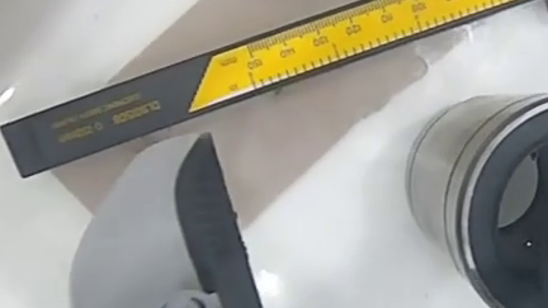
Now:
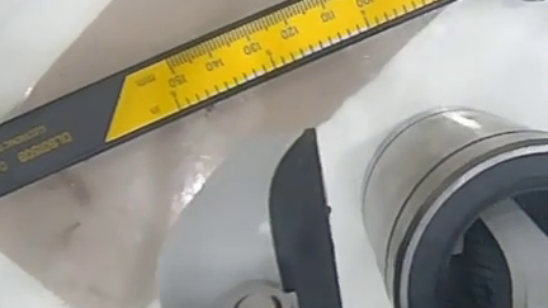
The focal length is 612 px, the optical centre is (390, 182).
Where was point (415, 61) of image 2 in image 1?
[459, 63]
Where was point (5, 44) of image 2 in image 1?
[112, 25]
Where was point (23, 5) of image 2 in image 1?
out of view
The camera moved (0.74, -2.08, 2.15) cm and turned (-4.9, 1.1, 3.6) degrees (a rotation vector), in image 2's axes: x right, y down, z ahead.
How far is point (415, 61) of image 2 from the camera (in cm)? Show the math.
Match in image 1: (459, 63)
Lens distortion: small
With the camera's turn undone = (459, 63) rotated by (4.9, -1.1, -3.6) degrees = (439, 4)
Disparity in y = 4 - 61 = -57 px
Pixels from centre = 4 - 182 = -178 px
Depth = (focal length × move down - pixels from centre × move ahead) / disparity = (612 × (-2.08) - (-178) × 2.15) / (-57) = (-1272.96 - (-382.7)) / (-57) = -890.26 / (-57) = 15.6 cm
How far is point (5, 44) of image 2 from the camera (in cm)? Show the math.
Match in image 1: (112, 25)
Lens distortion: too large to triangulate
Depth ≈ 14.5 cm
